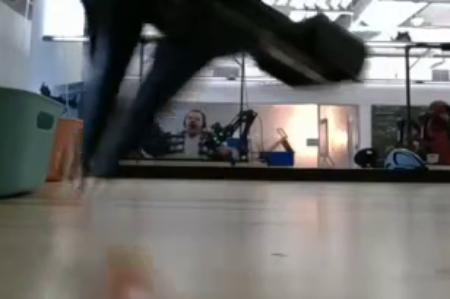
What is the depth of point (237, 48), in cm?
18.0
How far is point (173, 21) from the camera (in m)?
0.267
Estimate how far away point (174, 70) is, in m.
0.175
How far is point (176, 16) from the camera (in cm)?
26.5
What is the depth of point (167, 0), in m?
0.253
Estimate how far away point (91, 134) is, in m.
0.174
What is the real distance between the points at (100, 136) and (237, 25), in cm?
6.5
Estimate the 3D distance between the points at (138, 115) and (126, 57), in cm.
2.2
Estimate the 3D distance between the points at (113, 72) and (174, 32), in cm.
3.9
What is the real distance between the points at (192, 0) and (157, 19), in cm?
7.1
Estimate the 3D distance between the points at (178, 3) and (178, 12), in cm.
0.7
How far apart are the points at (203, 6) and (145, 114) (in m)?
0.051
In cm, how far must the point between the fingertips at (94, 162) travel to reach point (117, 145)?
1.3
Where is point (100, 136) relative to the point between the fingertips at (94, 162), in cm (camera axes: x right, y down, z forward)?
0.4, -1.0, -0.8
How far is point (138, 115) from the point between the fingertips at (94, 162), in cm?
2.6
